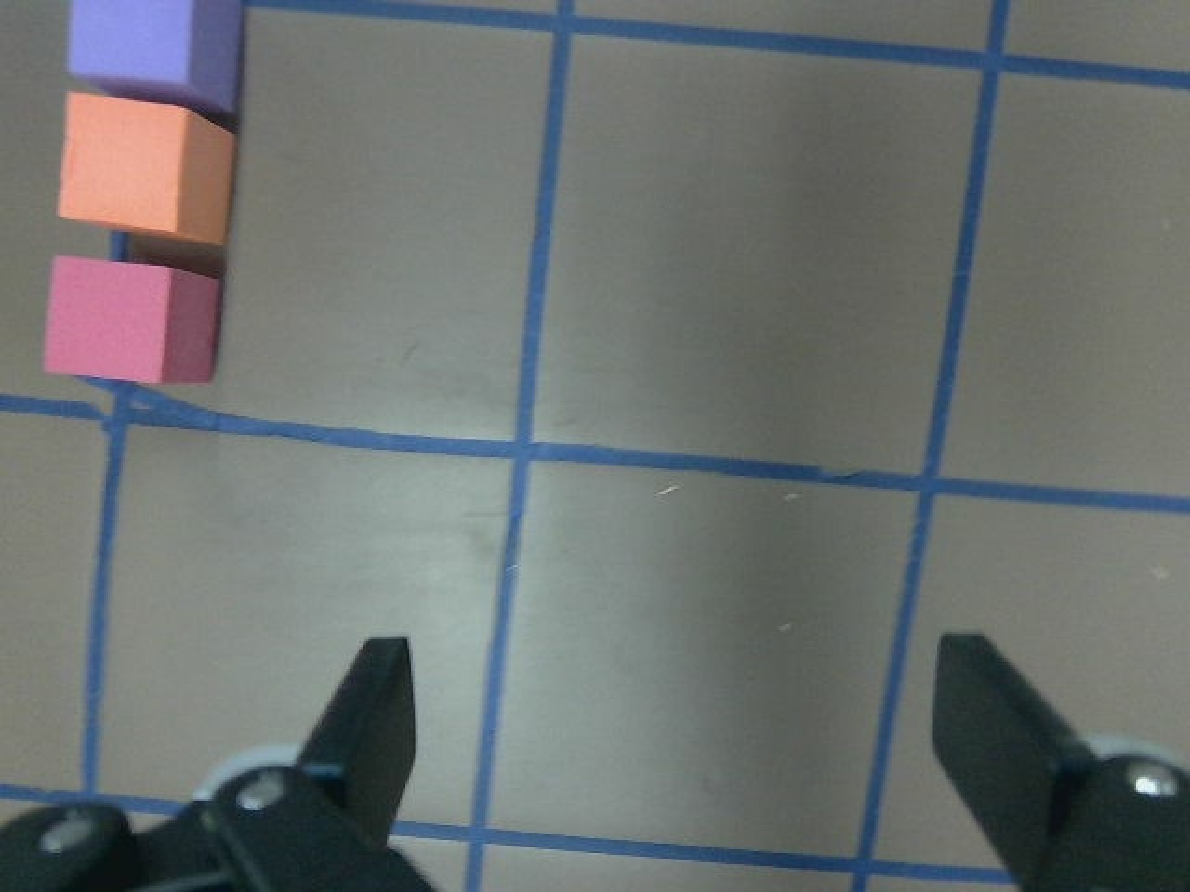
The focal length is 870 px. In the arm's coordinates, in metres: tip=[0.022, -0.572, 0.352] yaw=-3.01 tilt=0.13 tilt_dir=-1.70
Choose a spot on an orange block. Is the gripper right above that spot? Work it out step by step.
Orange block: at (145, 166)
Where the gripper would land: (624, 459)
Offset right in the picture: about -0.239 m
Offset up in the picture: about 0.158 m
Picture right, in the arm's axes = (cos(yaw), sin(yaw)) = (cos(-3.01), sin(-3.01)) = (-0.991, -0.131)
Picture up, in the arm's axes = (-sin(yaw), cos(yaw)) = (0.131, -0.991)
Move = offset right * picture right + offset up * picture up = -0.239 * (-0.991, -0.131) + 0.158 * (0.131, -0.991) = (0.258, -0.125) m
Target = tip + move = (0.022, -0.572) + (0.258, -0.125) = (0.280, -0.697) m
Length of the move = sqrt(0.258^2 + (-0.125)^2) = 0.287 m
Lined up (within 0.02 m)? 0.287 >= 0.02, so no
